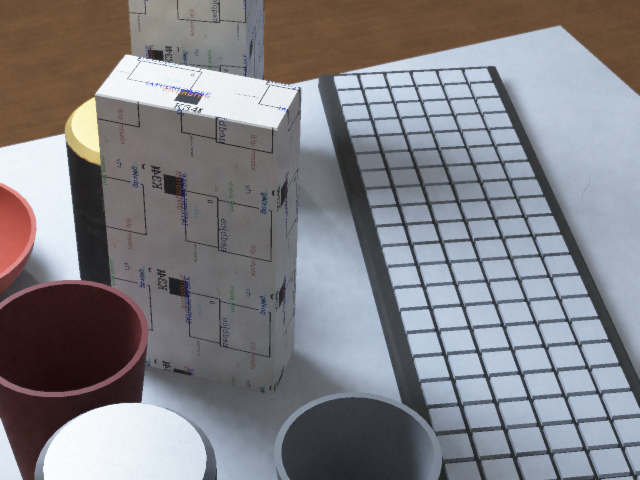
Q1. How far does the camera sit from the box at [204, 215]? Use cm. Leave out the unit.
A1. 66.6

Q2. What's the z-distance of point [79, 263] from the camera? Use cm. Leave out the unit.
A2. 78.5

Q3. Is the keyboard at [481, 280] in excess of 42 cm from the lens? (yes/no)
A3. yes

